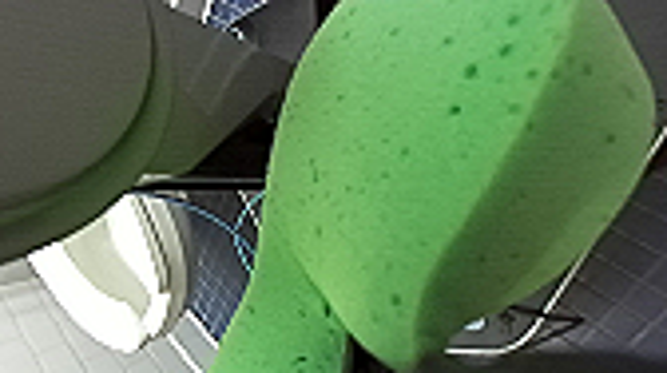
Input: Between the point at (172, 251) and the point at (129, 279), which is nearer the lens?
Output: The point at (172, 251)
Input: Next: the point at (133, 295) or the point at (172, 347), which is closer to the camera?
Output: The point at (133, 295)
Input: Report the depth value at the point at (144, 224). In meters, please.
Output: About 0.579 m
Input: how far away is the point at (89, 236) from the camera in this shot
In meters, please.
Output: About 0.806 m
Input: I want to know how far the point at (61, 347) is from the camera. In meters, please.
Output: About 0.949 m
